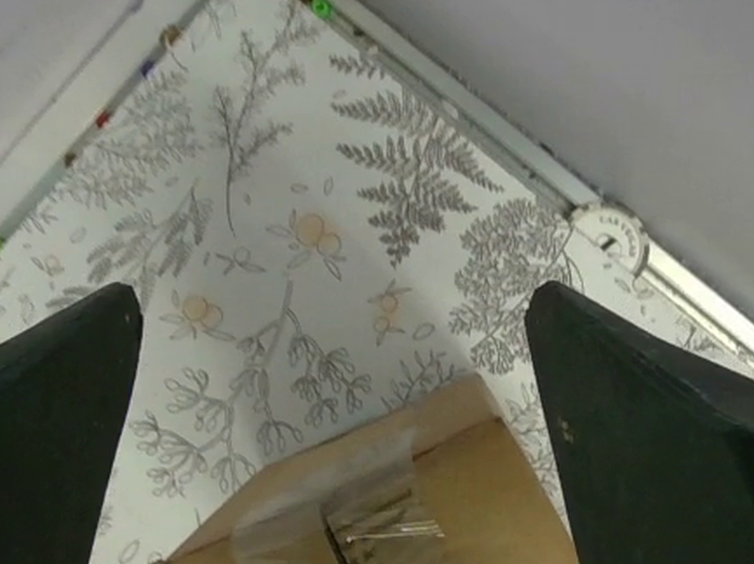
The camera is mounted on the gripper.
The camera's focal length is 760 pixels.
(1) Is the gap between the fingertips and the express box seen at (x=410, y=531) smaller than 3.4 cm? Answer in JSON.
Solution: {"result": false}
